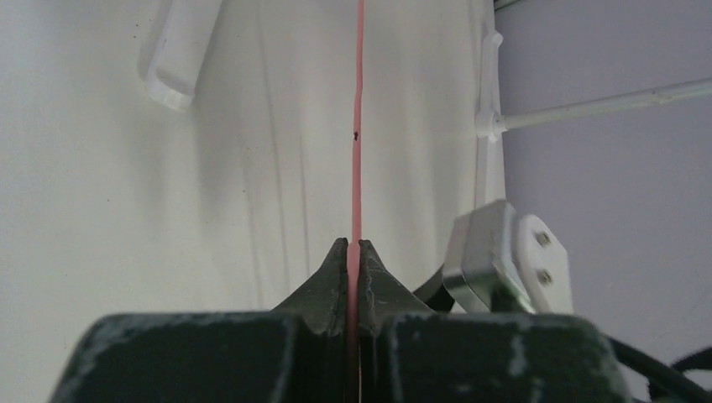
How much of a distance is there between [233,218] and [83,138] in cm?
11.9

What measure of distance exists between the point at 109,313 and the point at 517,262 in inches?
10.31

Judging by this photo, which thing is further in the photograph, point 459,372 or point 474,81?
point 474,81

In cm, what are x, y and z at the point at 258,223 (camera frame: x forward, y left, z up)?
(32.7, 9.0, -1.9)

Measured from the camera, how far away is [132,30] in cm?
25.9

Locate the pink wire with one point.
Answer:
[357,126]

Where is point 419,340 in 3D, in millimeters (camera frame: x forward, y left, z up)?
(32, -6, -12)

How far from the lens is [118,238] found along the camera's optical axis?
24.9 centimetres

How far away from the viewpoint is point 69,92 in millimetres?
232

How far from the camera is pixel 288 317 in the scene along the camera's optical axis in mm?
34

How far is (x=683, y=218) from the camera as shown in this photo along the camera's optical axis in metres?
0.59

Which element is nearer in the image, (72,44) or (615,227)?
(72,44)

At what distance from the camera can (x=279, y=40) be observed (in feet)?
1.15

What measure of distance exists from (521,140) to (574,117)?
0.20 metres

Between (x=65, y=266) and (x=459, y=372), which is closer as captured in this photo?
(x=459, y=372)

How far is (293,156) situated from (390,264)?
0.628 feet

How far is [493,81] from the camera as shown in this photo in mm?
672

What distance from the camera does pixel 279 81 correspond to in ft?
1.15
